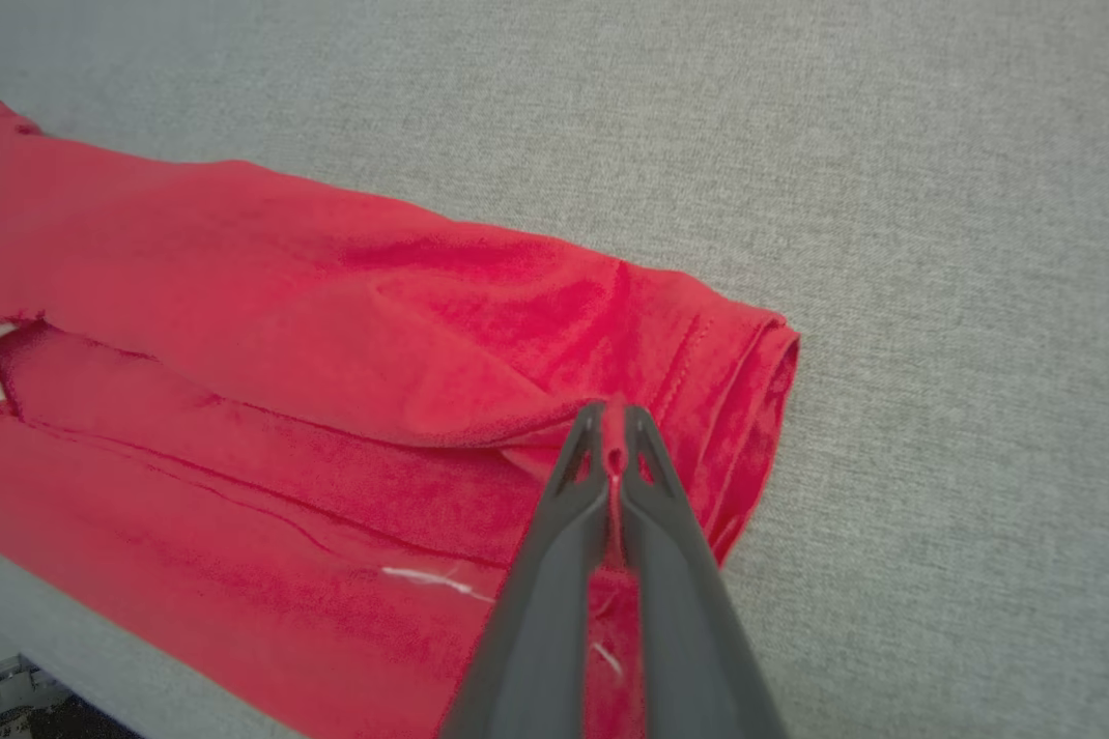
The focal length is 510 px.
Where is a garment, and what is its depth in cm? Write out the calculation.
Location: (302, 361)
Edge pixels: (254, 704), (378, 197)
Span in pixels = √((378 - 254)² + (704 - 197)²) = 522 px
True span ≈ 15.9 cm
Depth = focal length × true span / span in pixels = 510 × 15.9 / 522 = 15.5 cm
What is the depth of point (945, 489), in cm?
12.9
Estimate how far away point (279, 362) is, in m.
0.162
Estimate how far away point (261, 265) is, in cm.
17.6
